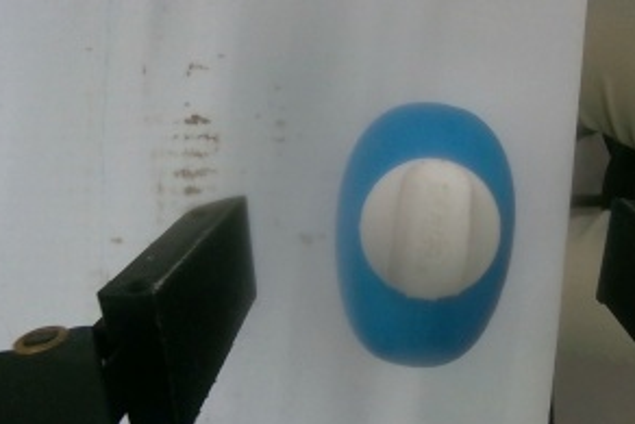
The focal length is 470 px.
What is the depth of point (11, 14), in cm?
30.5
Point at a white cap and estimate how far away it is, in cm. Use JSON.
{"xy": [431, 229], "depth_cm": 10.2}
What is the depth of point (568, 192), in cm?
29.3
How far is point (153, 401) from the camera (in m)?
0.073
